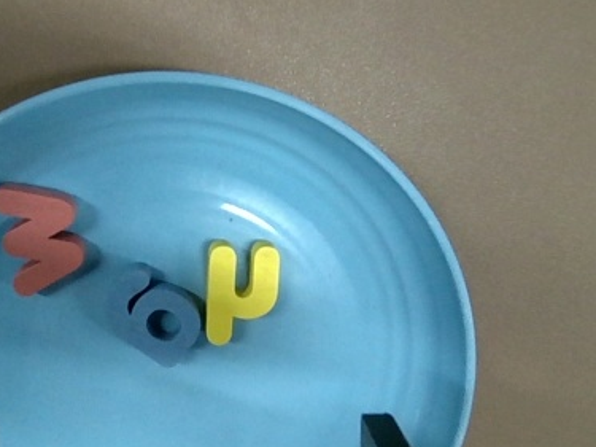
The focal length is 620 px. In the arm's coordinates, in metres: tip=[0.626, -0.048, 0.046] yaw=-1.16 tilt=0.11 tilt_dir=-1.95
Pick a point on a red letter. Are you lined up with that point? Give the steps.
Red letter: pixel (37, 239)
Spot straight below the gripper: (178, 358)
Offset right in the picture ~ -0.042 m
Offset up in the picture ~ 0.041 m
Picture right, in the arm's axes = (cos(yaw), sin(yaw)) = (cos(-1.16), sin(-1.16)) = (0.399, -0.917)
Picture up, in the arm's axes = (-sin(yaw), cos(yaw)) = (0.917, 0.399)
Move = offset right * picture right + offset up * picture up = -0.042 * (0.399, -0.917) + 0.041 * (0.917, 0.399) = (0.021, 0.055) m
New position = tip + move = (0.626, -0.048) + (0.021, 0.055) = (0.647, 0.007) m
Distance to move = sqrt(0.021**2 + 0.055**2) = 0.059 m
Lined up (within 0.02 m)? 0.059 >= 0.02, so no
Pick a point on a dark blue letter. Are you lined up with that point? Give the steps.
Dark blue letter: pixel (154, 318)
Spot straight below the gripper: (178, 358)
Offset right in the picture ~ -0.007 m
Offset up in the picture ~ 0.012 m
Picture right, in the arm's axes = (cos(yaw), sin(yaw)) = (cos(-1.16), sin(-1.16)) = (0.399, -0.917)
Picture up, in the arm's axes = (-sin(yaw), cos(yaw)) = (0.917, 0.399)
Move = offset right * picture right + offset up * picture up = -0.007 * (0.399, -0.917) + 0.012 * (0.917, 0.399) = (0.008, 0.011) m
New position = tip + move = (0.626, -0.048) + (0.008, 0.011) = (0.634, -0.037) m
Distance to move = sqrt(0.008**2 + 0.011**2) = 0.014 m
Lined up (within 0.02 m)? 0.014 < 0.02, so yes
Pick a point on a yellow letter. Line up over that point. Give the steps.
Yellow letter: pixel (221, 303)
Spot straight below the gripper: (178, 358)
Offset right in the picture ~ 0.015 m
Offset up in the picture ~ 0.019 m
Picture right, in the arm's axes = (cos(yaw), sin(yaw)) = (cos(-1.16), sin(-1.16)) = (0.399, -0.917)
Picture up, in the arm's axes = (-sin(yaw), cos(yaw)) = (0.917, 0.399)
Move = offset right * picture right + offset up * picture up = 0.015 * (0.399, -0.917) + 0.019 * (0.917, 0.399) = (0.023, -0.006) m
New position = tip + move = (0.626, -0.048) + (0.023, -0.006) = (0.649, -0.054) m
Distance to move = sqrt(0.023**2 + (-0.006)**2) = 0.024 m
Lined up before the move (within 0.02 m)? 0.024 >= 0.02, so no
